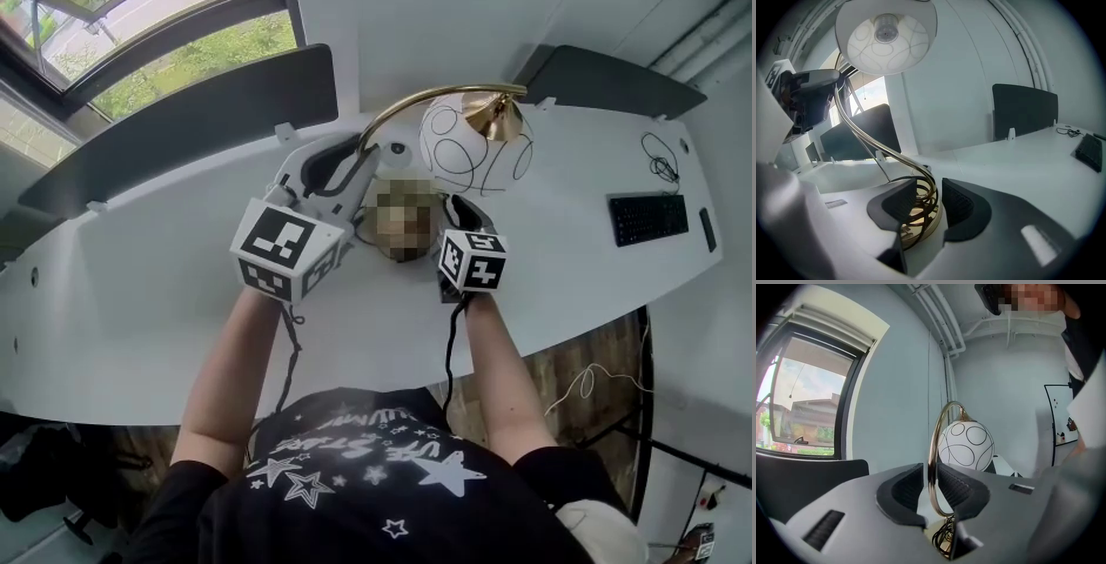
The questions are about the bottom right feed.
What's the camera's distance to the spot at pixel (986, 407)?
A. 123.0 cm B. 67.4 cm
A
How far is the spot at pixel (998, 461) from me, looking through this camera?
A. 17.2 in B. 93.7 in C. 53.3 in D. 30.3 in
D
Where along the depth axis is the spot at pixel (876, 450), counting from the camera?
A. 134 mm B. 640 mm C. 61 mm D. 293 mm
D
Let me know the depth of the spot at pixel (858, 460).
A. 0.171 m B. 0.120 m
A
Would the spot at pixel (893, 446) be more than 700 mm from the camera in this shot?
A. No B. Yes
A
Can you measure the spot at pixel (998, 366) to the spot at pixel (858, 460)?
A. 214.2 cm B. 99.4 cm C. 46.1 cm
A
